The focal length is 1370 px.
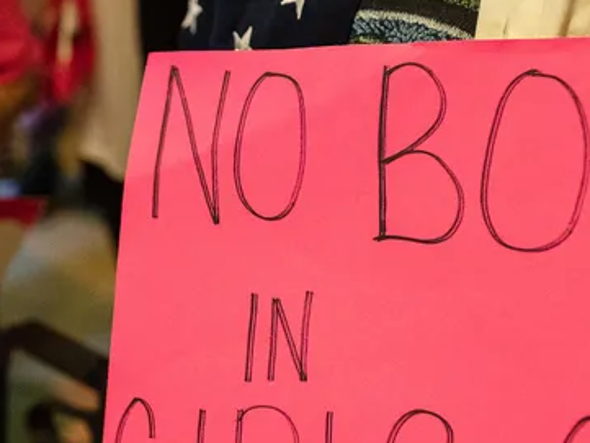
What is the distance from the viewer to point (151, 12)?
2.06 metres

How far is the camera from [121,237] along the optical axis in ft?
2.53

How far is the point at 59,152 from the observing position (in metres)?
3.20

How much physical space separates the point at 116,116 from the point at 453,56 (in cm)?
155

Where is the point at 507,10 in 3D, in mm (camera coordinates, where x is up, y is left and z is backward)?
(117, -118, -773)

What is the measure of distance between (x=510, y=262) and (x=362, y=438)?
12cm

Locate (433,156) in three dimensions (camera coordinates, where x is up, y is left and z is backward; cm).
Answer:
(3, -7, -71)

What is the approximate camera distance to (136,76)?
2.18 metres

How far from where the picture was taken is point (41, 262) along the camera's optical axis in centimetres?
333

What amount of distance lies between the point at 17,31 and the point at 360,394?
2.64 feet

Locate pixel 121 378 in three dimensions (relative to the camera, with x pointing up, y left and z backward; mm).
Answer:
(-90, 99, -777)

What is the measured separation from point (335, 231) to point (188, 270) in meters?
0.09

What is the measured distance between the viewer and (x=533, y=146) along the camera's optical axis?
2.25 feet

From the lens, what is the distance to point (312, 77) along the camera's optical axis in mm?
742

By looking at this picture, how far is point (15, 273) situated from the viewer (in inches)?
129

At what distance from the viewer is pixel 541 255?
682 millimetres
